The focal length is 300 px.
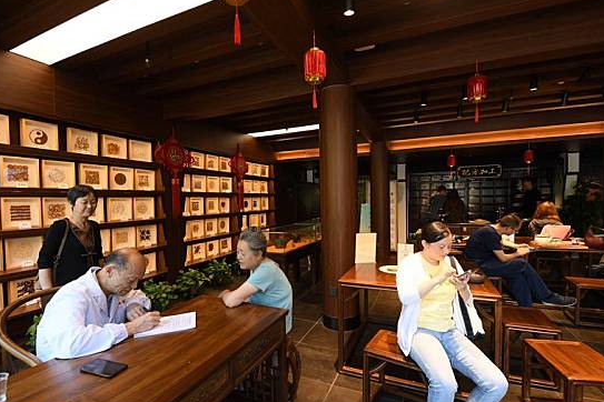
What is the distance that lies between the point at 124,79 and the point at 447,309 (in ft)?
14.2

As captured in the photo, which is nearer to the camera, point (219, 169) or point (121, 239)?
point (121, 239)

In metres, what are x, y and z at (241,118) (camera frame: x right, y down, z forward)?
(-1.14, -1.55, 5.61)

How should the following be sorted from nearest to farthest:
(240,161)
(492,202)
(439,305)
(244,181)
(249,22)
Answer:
(439,305) → (249,22) → (240,161) → (244,181) → (492,202)

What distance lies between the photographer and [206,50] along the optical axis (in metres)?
3.01

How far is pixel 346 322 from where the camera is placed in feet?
11.0

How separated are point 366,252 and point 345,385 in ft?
4.11

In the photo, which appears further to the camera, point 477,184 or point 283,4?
point 477,184

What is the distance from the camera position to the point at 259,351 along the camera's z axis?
1529 millimetres

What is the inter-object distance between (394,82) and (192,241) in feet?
13.2

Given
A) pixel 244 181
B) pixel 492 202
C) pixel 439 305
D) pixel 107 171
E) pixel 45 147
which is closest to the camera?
pixel 439 305

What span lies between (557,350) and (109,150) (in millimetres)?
4927

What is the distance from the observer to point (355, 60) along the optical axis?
3.53m

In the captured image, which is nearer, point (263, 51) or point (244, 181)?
point (263, 51)

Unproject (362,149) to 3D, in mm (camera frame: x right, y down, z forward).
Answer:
(1584, -1361, 7918)

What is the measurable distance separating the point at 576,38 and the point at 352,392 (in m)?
3.66

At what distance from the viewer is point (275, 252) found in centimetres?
452

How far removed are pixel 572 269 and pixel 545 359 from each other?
4100 millimetres

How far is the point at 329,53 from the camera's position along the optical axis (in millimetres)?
2925

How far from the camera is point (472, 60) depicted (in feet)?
9.94

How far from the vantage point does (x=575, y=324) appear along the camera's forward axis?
11.1 ft

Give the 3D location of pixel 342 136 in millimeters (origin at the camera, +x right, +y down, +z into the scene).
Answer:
(458, -746, 3445)

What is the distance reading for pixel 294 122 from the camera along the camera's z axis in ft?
19.6
